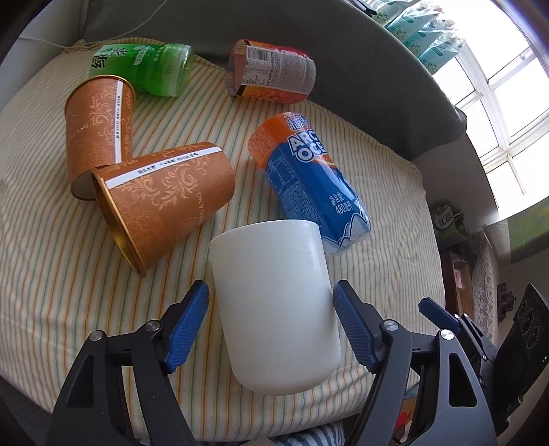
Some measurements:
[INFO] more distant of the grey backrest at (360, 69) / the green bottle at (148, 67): the grey backrest
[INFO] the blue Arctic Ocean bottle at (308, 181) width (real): 5.4cm
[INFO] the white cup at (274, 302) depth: 9.7cm
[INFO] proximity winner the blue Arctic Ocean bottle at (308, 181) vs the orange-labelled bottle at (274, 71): the blue Arctic Ocean bottle
